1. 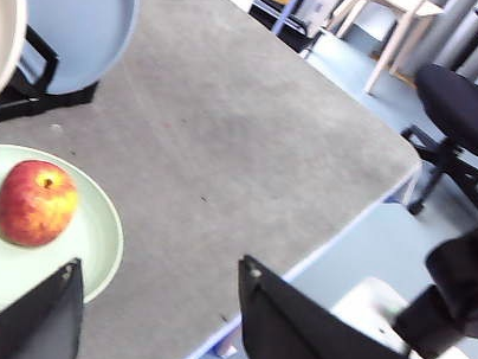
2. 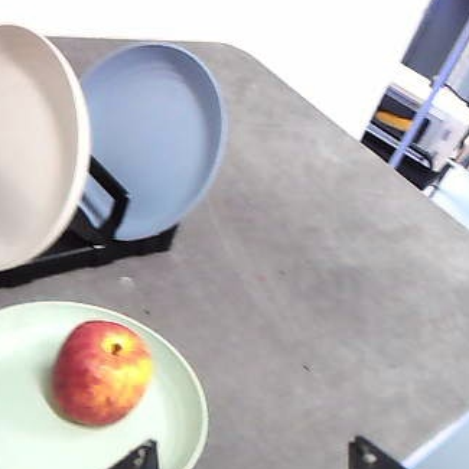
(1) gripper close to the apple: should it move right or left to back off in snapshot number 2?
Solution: right
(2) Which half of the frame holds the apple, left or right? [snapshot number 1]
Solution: left
